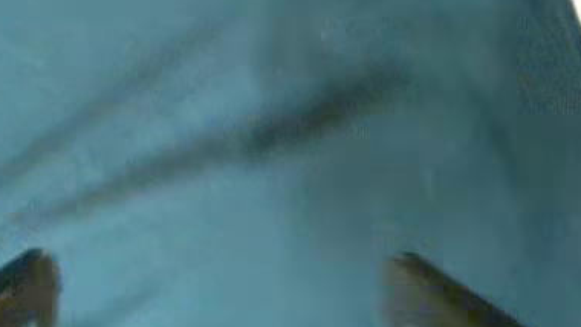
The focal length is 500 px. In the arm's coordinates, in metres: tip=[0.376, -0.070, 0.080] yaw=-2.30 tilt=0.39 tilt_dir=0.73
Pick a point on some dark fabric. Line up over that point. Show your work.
Dark fabric: pixel (194, 60)
Where the gripper would land: (317, 107)
Offset right in the picture: about -0.047 m
Offset up in the picture: about 0.010 m
Picture right, in the arm's axes = (cos(yaw), sin(yaw)) = (cos(-2.30), sin(-2.30)) = (-0.666, -0.746)
Picture up, in the arm's axes = (-sin(yaw), cos(yaw)) = (0.746, -0.666)
Move = offset right * picture right + offset up * picture up = -0.047 * (-0.666, -0.746) + 0.010 * (0.746, -0.666) = (0.039, 0.028) m
Target = tip + move = (0.376, -0.070) + (0.039, 0.028) = (0.415, -0.042) m
Length of the move = sqrt(0.039^2 + 0.028^2) = 0.048 m
Lined up already (within 0.02 m)? 0.048 >= 0.02, so no
